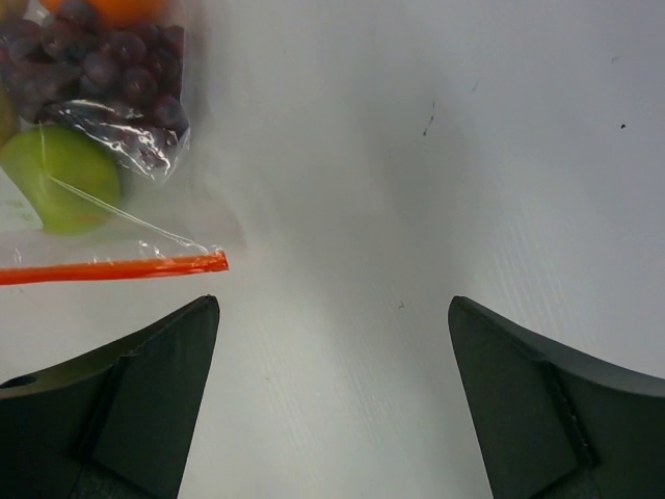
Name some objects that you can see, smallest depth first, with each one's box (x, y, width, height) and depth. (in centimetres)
- clear plastic zip bag: [0, 0, 227, 284]; 25.6 cm
- purple grape bunch: [0, 0, 189, 169]; 25.8 cm
- green apple: [0, 126, 121, 109]; 26.5 cm

